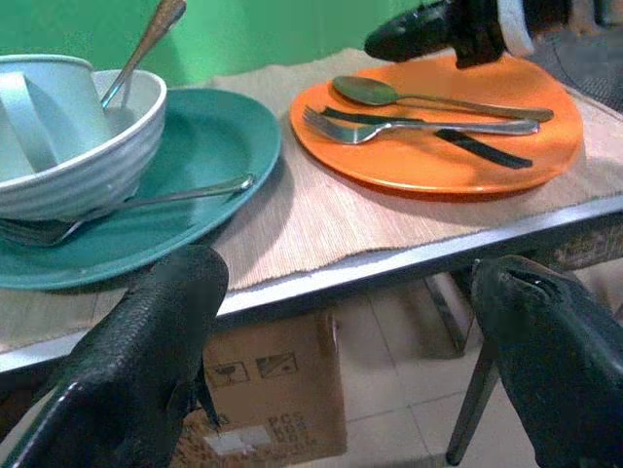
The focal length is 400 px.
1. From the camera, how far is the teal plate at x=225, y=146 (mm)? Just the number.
304
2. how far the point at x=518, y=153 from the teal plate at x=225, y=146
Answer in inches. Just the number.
8.4
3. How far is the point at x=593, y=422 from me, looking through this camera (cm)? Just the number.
6.1
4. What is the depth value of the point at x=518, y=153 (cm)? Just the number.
27.2
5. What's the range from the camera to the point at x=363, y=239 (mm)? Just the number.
238
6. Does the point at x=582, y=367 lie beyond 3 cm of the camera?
Yes.
